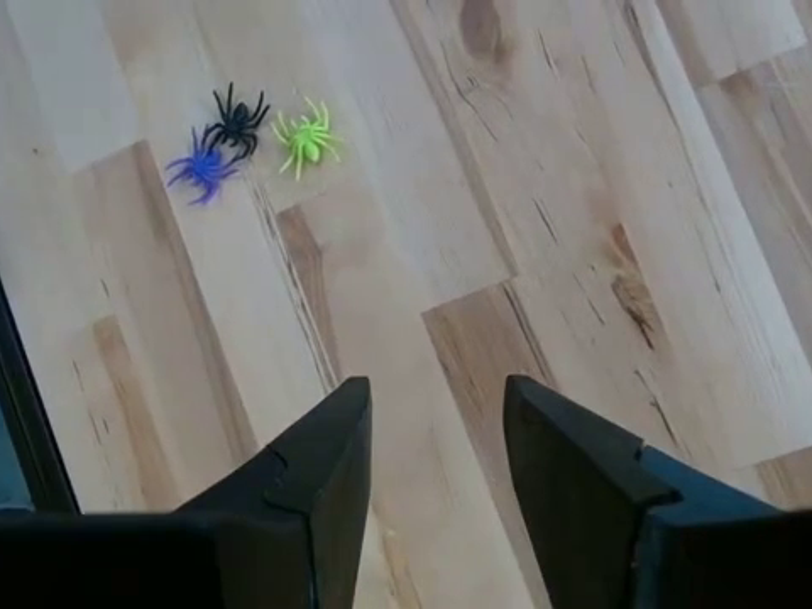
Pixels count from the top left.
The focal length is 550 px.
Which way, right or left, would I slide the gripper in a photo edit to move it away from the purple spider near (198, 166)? right
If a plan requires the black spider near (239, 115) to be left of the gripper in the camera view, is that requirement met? yes
